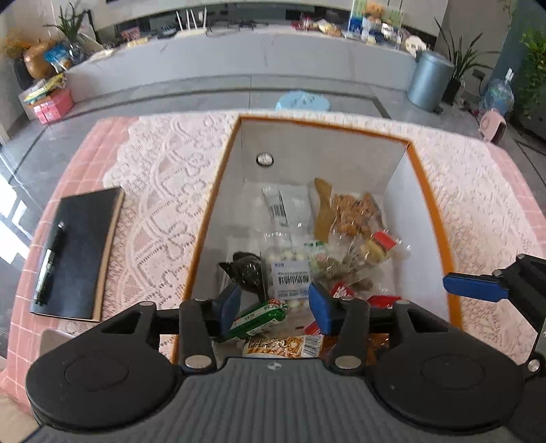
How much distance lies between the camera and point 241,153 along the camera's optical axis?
12.35 inches

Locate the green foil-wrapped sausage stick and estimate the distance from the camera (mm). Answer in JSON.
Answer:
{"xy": [256, 319], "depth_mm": 209}

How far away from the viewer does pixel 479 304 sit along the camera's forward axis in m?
0.279

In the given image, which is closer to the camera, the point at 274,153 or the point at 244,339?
the point at 244,339

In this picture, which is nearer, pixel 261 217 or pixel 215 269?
pixel 215 269

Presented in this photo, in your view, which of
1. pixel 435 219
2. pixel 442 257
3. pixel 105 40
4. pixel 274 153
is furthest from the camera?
pixel 105 40

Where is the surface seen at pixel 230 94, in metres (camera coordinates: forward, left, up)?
(1.293, 0.246, 0.754)

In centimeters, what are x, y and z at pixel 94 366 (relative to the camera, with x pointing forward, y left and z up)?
(5.2, 5.2, -4.0)

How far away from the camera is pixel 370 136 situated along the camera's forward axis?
0.913 feet

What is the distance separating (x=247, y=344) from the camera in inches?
8.51

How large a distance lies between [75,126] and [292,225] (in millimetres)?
1687

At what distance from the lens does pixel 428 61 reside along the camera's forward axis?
112.6cm

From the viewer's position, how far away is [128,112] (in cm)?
121.7

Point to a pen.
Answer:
(50, 258)

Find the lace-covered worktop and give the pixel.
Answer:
(164,191)

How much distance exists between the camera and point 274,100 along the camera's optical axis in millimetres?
1277

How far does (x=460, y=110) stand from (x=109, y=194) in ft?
7.594

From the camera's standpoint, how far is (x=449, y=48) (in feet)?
4.140

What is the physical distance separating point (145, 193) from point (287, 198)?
0.707ft

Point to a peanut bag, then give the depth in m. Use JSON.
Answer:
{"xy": [283, 346], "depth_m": 0.203}

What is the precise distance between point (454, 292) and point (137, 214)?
0.388m
